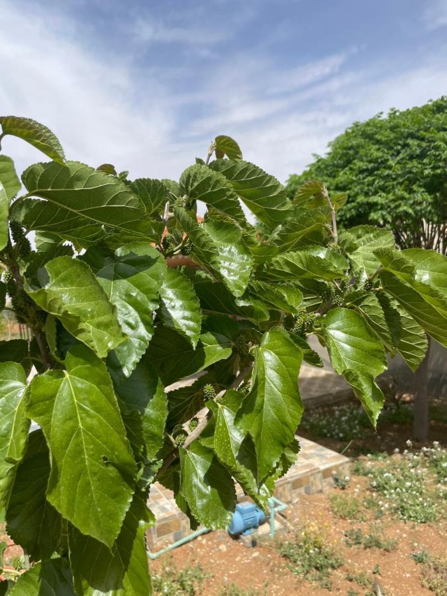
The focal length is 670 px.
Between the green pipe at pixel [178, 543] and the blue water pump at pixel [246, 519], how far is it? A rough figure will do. Roughly 0.5 m.
